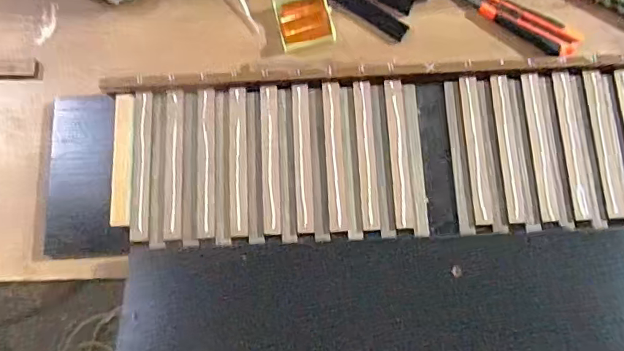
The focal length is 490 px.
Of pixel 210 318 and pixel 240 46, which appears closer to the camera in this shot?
pixel 210 318

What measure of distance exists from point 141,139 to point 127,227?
0.334 feet

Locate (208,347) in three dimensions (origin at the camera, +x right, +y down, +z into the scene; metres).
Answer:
(-0.109, 0.181, 0.520)

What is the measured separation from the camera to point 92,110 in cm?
58.1

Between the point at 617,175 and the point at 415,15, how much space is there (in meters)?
0.30

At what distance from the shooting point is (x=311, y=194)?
0.55 meters

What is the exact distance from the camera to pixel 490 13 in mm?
604

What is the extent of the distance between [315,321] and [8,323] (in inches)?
50.65

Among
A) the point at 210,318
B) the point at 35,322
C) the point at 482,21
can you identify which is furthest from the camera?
the point at 35,322

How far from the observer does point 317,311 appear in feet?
1.76

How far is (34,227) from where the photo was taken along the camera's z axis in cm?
57.7

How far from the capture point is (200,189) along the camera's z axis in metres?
0.56

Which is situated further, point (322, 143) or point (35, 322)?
point (35, 322)

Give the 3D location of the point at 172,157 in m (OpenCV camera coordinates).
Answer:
(-0.160, -0.021, 0.566)

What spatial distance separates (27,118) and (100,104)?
3.76 inches

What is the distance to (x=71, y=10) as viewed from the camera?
63.4 centimetres

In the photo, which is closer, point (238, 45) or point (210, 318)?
point (210, 318)

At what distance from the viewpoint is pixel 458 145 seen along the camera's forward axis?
566 millimetres

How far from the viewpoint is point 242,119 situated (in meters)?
0.57

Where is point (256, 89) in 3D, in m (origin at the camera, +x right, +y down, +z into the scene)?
(-0.065, -0.102, 0.579)

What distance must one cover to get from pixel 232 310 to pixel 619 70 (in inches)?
20.89

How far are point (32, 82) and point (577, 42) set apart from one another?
0.67 metres

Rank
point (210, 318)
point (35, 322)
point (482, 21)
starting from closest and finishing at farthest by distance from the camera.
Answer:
point (210, 318) < point (482, 21) < point (35, 322)
